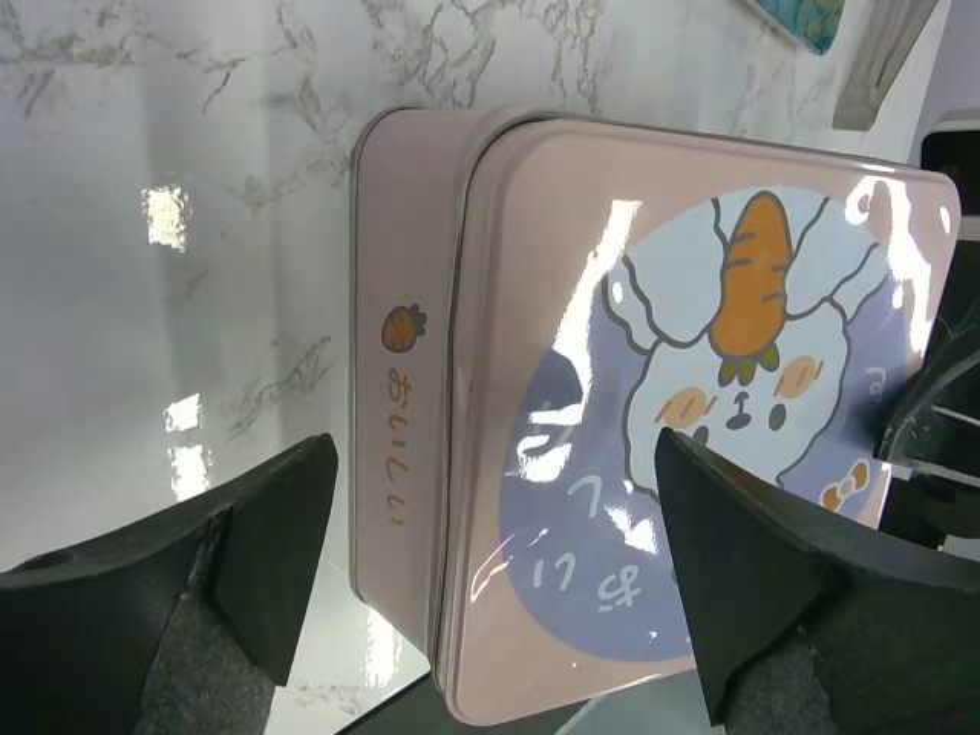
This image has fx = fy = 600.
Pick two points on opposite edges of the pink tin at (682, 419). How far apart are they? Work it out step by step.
Physical span ≈ 18.7 cm
Edges: (353, 415), (875, 422)
Span in pixels = √((875 − 353)² + (422 − 415)²) = 522 px
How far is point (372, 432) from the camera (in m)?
0.185
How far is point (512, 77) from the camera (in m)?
0.209
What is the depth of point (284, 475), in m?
0.113
